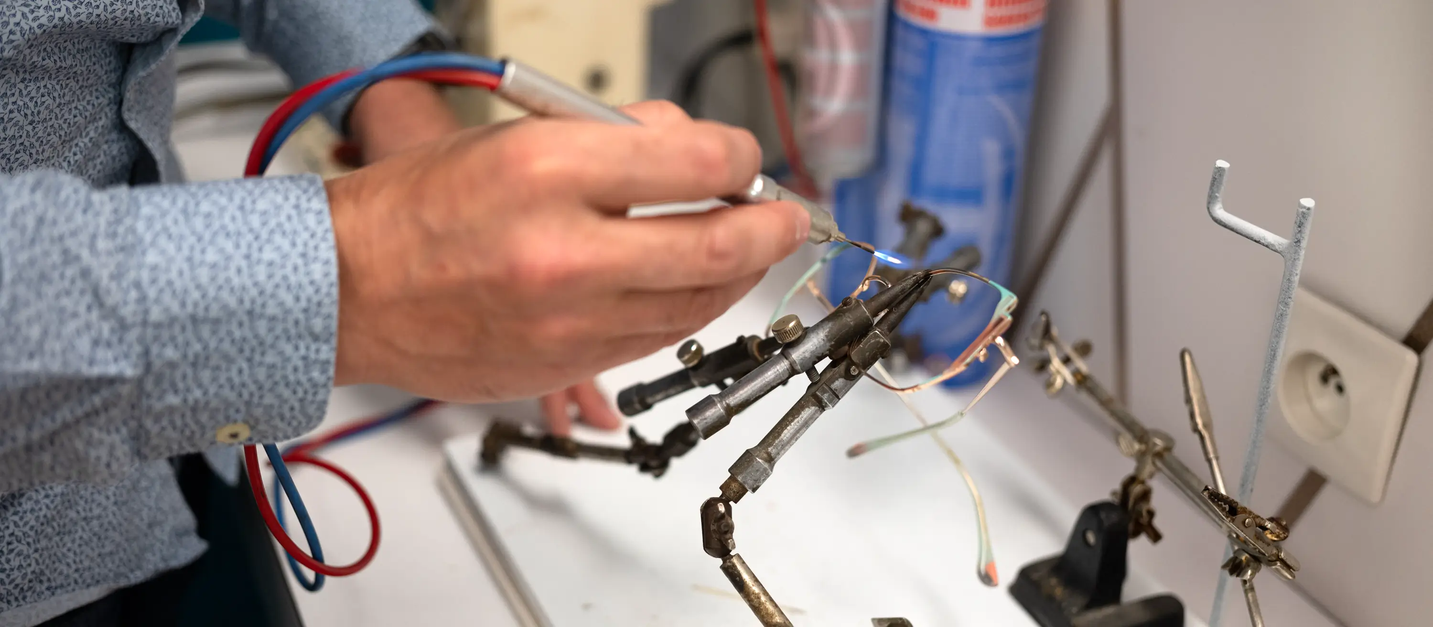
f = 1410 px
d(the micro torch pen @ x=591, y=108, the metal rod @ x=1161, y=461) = 29 cm
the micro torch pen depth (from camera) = 49 cm
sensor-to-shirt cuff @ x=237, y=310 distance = 46 cm
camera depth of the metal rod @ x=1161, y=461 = 61 cm
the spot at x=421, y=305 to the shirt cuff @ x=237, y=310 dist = 6 cm
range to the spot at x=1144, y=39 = 70 cm
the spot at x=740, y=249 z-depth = 49 cm
